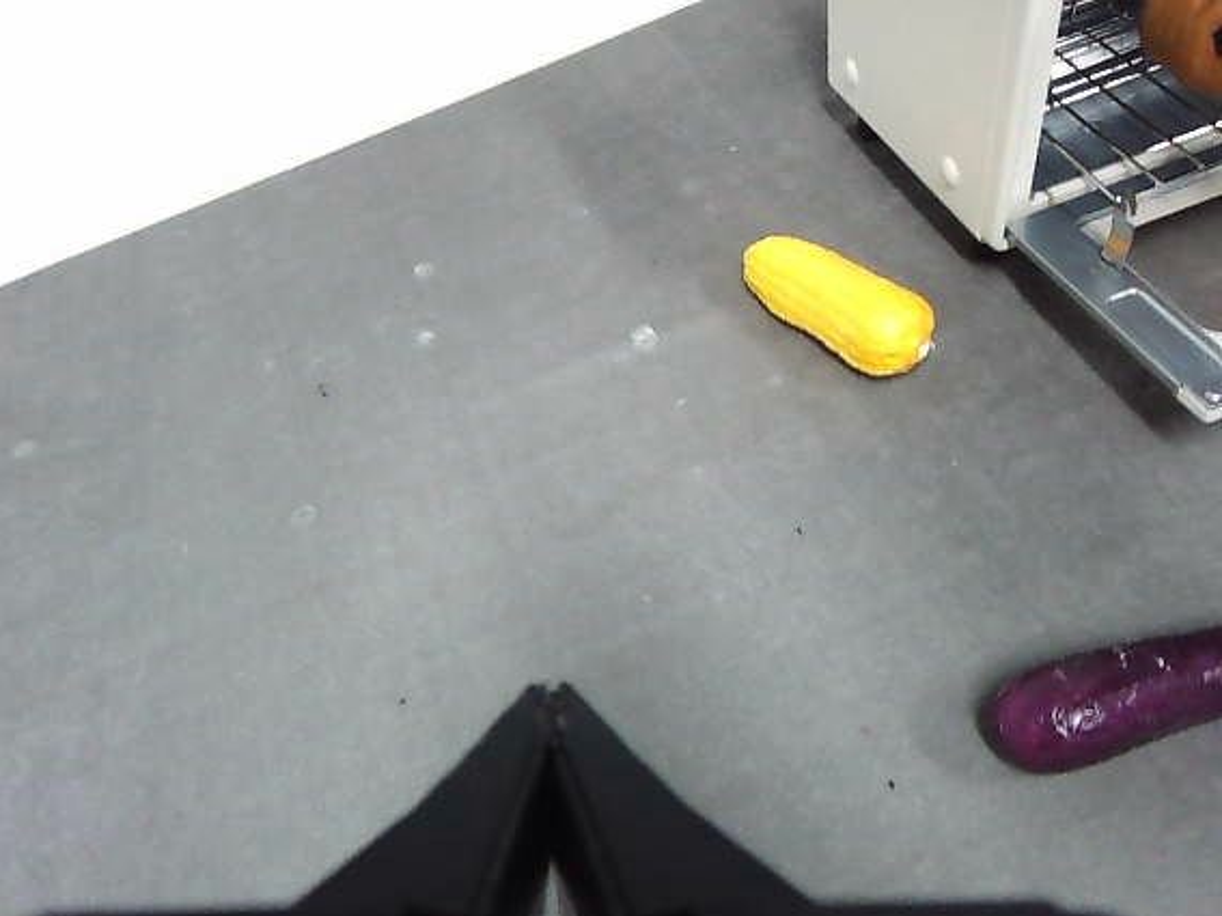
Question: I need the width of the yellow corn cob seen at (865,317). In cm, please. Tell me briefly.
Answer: Roughly 4.5 centimetres.

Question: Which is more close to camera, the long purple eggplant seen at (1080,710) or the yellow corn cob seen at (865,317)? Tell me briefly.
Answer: I'd say the long purple eggplant.

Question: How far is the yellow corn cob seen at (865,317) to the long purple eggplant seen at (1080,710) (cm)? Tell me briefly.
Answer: Around 23.1 centimetres.

